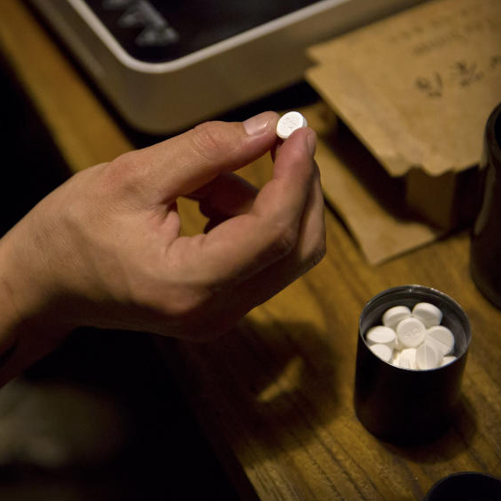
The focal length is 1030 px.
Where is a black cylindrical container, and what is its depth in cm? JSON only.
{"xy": [409, 388], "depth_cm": 35.7}
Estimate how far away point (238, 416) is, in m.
0.406
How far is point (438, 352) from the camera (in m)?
0.367
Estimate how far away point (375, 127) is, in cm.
43.6
